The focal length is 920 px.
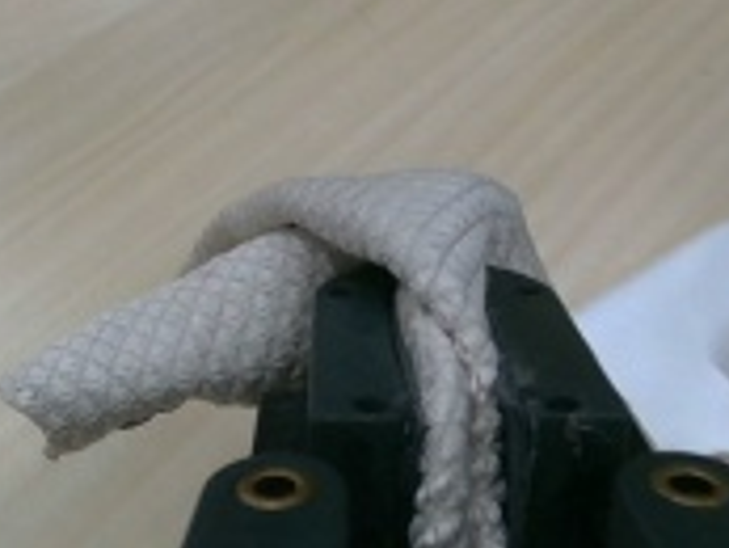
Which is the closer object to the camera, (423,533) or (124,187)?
(423,533)

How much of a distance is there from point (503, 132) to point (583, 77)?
31mm

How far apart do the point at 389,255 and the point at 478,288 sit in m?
0.01

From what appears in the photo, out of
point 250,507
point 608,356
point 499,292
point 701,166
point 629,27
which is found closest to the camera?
point 250,507

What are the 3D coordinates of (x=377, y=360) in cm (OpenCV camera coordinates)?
(0.1, 0.8, 8.5)

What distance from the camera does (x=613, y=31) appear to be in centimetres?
26.6

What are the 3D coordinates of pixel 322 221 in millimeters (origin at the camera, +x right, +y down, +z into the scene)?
(-5, -6, 108)

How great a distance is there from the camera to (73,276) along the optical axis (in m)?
0.23

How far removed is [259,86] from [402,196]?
16.9 centimetres

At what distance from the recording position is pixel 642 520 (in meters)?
0.06

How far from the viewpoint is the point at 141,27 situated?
0.955ft

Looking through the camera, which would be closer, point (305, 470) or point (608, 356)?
point (305, 470)

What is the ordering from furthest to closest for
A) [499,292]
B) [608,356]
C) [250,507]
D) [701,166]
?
[701,166] > [608,356] > [499,292] > [250,507]

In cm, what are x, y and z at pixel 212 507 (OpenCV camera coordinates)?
(-1.1, 1.7, 6.5)

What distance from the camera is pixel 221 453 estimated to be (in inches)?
7.54

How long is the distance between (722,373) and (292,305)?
0.10 metres

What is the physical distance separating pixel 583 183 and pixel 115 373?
0.16 metres

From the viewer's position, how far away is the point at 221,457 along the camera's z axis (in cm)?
19.1

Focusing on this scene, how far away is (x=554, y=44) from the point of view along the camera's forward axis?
0.27 meters

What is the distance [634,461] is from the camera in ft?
0.24

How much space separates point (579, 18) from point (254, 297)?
0.20m

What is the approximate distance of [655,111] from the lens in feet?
0.80

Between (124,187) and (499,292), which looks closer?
(499,292)
